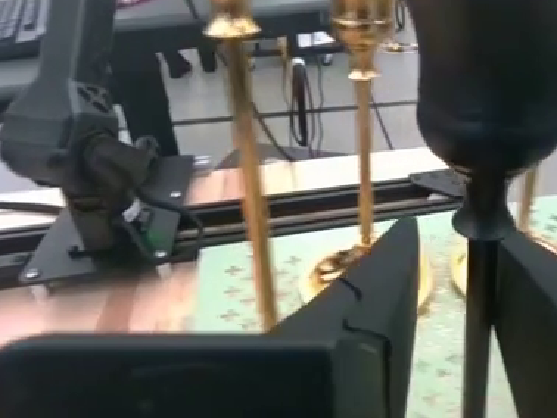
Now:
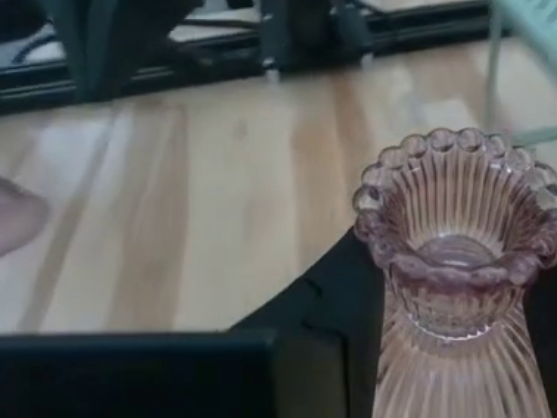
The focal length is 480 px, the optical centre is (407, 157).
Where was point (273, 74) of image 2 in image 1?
[38, 289]
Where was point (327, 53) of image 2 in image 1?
[114, 261]
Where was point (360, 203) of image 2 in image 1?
moved
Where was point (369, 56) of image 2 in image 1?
[165, 266]
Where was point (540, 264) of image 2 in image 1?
on the gripper
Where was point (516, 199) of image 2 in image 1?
moved
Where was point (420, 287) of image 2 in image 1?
moved
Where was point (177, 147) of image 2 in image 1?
out of view
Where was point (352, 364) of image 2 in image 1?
on the gripper
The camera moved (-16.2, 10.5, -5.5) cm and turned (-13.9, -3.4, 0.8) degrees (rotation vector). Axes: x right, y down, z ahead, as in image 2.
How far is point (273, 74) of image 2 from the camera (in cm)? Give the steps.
Same point in image 1: (38, 289)
Lens distortion: small
Without the rotation = (38, 289) rotated by (13.9, 3.4, -0.8) degrees = (94, 171)
Parallax in x = 94 - 273 = -179 px
Pixels from centre = 94 - 407 = -313 px
Depth = (focal length × move right - pixels from centre × move ahead) / parallax = (480 × (-16.2) - (-313) × (-5.5)) / (-179) = (-7776 - 1721.5) / (-179) = -9497.5 / (-179) = 53.1 cm
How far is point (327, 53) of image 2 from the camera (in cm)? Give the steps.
Same point in image 1: (114, 261)
Lens distortion: small
Without the rotation = (114, 261) rotated by (13.9, 3.4, -0.8) degrees = (158, 145)
Parallax in x = 158 - 327 = -169 px
Pixels from centre = 158 - 407 = -249 px
Depth = (focal length × move right - pixels from centre × move ahead) / parallax = (480 × (-16.2) - (-249) × (-5.5)) / (-169) = (-7776 - 1369.5) / (-169) = -9145.5 / (-169) = 54.1 cm
